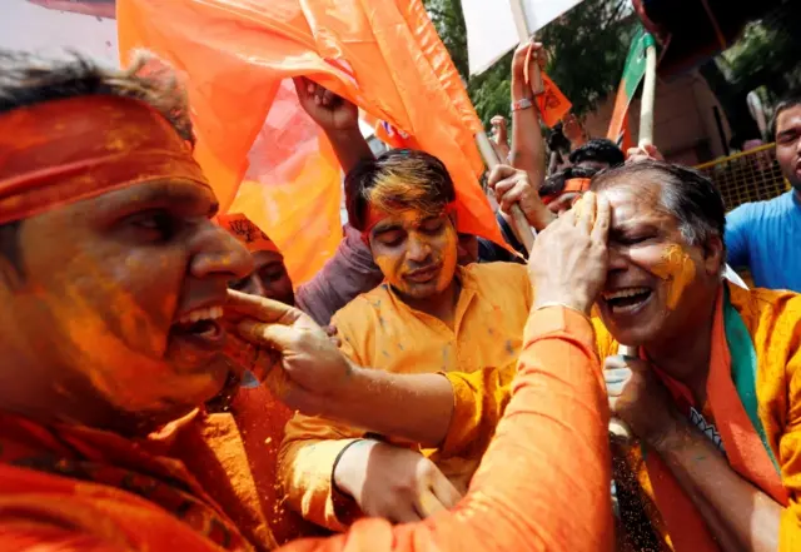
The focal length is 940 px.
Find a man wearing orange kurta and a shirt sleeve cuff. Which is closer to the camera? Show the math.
Man wearing orange kurta: pixel (407, 342), depth ≈ 155.3 cm
Shirt sleeve cuff: pixel (558, 326), depth ≈ 106.7 cm
Comparison: 106.7 < 155.3
Closer: shirt sleeve cuff
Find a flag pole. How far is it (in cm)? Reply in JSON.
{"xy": [643, 139], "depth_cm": 197.6}
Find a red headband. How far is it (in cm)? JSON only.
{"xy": [382, 215], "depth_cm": 167.1}
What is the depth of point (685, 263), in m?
1.346
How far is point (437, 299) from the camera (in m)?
1.645
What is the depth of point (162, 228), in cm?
104.0
